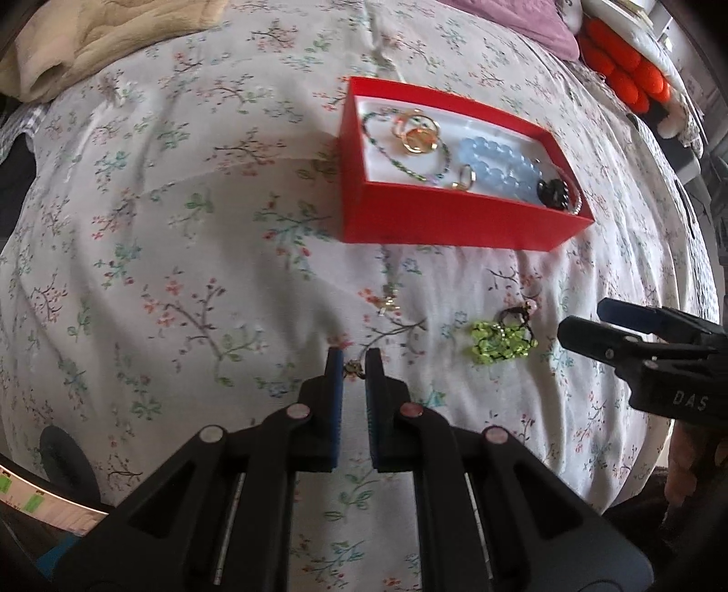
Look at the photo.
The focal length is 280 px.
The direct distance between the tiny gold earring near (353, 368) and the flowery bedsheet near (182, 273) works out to 11 centimeters.
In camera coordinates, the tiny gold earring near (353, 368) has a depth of 14 centimeters.
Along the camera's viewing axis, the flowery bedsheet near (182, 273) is 15 centimeters out.
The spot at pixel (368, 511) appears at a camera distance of 12 centimeters.
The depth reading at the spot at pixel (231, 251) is 15 centimeters.
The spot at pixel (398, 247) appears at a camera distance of 17 centimeters.
